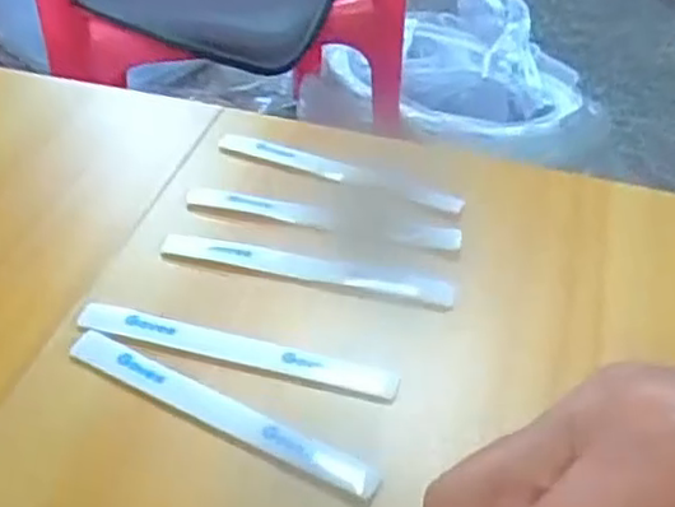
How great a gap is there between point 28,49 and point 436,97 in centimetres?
89.3

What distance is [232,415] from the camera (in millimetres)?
276

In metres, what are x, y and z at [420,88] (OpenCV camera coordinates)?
(0.122, -0.241, 1.225)

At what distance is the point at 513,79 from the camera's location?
126.2 cm

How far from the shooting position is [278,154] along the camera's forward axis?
0.39 meters

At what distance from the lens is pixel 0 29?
5.397ft

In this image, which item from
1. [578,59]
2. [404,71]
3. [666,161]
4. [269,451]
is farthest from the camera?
[578,59]

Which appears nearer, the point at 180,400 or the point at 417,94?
the point at 180,400

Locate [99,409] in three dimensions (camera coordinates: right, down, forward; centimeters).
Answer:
(-8.1, 5.3, 28.0)

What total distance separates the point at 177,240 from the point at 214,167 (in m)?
0.06

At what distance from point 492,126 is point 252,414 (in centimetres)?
96.5

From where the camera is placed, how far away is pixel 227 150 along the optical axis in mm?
392

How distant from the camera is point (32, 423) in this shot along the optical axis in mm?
281

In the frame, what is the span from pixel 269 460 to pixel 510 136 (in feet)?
3.21

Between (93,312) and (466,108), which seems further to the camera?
(466,108)

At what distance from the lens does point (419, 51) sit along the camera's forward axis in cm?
125.2

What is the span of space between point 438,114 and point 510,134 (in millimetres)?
104

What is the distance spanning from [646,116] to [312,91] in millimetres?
568

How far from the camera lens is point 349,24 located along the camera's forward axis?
39.96 inches

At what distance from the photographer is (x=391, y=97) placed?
1.22m

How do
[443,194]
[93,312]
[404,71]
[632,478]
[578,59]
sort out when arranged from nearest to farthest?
1. [632,478]
2. [93,312]
3. [443,194]
4. [404,71]
5. [578,59]

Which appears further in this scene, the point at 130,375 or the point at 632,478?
the point at 130,375

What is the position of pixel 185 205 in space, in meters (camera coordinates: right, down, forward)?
(-0.066, -0.021, 0.359)
